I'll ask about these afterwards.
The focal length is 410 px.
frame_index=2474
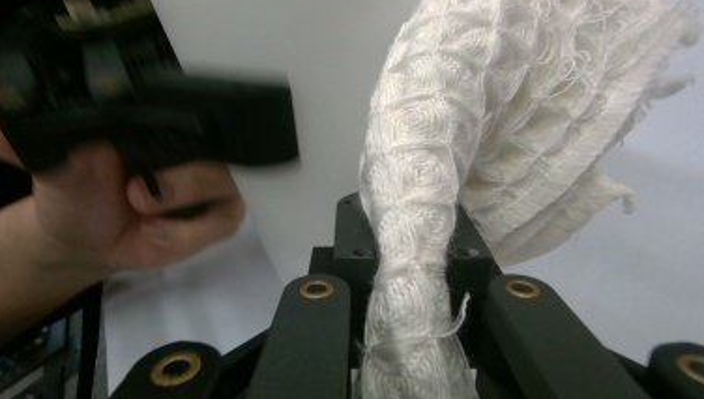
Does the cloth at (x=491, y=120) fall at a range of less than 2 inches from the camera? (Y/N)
N
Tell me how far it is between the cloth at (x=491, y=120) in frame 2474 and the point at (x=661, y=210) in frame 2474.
5 inches
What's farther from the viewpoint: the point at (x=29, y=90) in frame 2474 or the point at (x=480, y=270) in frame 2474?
The point at (x=29, y=90) in frame 2474
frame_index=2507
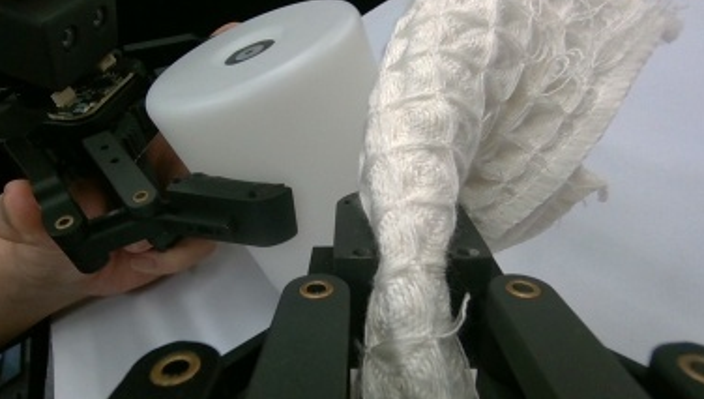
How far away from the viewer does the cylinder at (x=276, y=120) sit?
6 inches
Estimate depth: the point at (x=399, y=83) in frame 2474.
3 inches
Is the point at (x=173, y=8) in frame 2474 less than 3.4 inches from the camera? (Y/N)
N
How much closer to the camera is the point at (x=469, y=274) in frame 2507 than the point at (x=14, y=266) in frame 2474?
5 inches
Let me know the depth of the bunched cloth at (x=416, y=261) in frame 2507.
3 inches
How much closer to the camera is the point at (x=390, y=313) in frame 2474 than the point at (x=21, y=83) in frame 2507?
4 inches
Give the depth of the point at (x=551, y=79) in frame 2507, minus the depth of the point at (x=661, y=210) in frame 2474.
-3 inches
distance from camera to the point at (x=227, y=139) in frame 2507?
6 inches
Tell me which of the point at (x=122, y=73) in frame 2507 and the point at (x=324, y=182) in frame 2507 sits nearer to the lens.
The point at (x=324, y=182) in frame 2507
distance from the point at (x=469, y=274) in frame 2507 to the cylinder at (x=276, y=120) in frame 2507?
4 inches
